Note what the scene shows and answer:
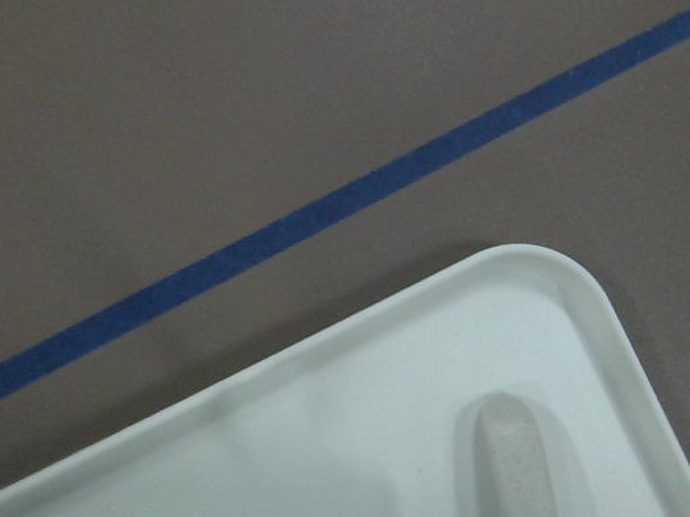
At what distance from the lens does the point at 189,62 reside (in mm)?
207

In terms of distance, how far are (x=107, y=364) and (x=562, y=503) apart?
0.155 m

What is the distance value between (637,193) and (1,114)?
0.711ft

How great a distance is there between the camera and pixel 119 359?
0.195 meters

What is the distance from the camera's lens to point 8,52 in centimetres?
20.2

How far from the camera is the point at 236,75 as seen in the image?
0.683ft

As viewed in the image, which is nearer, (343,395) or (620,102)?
(343,395)

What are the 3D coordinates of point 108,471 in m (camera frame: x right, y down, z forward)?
(-0.071, 0.064, 0.187)

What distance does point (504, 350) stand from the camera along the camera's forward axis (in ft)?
0.675

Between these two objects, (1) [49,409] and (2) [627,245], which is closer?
(1) [49,409]

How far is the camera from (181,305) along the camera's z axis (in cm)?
19.9

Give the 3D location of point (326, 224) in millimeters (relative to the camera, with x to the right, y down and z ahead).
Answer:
(-6, -11, 206)

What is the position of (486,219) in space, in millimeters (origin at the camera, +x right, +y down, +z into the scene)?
(49, -13, 211)

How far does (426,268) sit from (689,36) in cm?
13.4

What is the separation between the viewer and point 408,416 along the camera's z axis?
0.200 metres

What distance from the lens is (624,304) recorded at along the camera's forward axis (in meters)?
0.213

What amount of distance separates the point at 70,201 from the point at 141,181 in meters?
0.023

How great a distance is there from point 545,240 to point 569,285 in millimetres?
17

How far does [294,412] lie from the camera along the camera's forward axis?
19.7 centimetres

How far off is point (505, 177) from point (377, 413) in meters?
0.092
